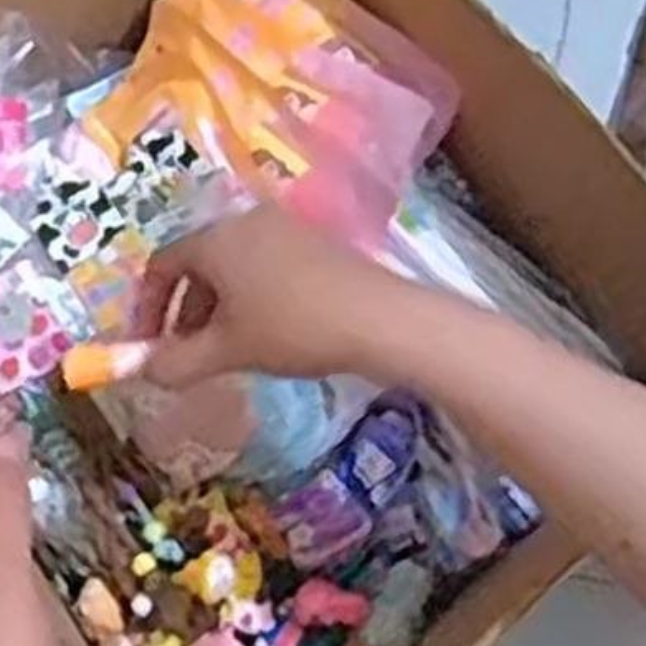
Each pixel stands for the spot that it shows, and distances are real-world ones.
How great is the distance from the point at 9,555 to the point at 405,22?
34.6cm

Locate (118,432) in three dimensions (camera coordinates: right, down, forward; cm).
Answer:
(-10.4, 5.5, 66.2)

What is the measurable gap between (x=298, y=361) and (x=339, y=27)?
0.841ft

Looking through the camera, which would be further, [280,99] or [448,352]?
[280,99]

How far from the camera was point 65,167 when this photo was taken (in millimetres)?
679

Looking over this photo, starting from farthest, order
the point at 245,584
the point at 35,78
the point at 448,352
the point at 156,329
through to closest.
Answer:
the point at 35,78 → the point at 245,584 → the point at 156,329 → the point at 448,352

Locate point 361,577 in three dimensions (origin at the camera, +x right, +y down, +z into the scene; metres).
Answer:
(0.019, 0.126, 0.643)

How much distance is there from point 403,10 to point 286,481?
245mm

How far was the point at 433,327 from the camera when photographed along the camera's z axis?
45.1cm

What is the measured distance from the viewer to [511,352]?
44.2 cm

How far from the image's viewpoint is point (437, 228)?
678 millimetres

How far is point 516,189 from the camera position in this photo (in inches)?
26.25

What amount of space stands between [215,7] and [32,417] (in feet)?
0.788

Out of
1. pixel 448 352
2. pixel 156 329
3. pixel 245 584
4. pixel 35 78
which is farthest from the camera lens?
pixel 35 78

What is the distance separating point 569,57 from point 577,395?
54.93 inches

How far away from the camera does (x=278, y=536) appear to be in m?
0.633

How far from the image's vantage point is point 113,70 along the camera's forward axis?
73.9 centimetres

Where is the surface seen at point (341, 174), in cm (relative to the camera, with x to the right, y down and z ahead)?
(0.9, -7.5, 64.2)

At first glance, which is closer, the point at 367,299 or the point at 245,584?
the point at 367,299

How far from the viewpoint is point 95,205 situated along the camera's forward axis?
662mm

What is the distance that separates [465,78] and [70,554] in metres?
0.306

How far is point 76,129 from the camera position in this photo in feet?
2.259

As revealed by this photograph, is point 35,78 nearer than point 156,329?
No
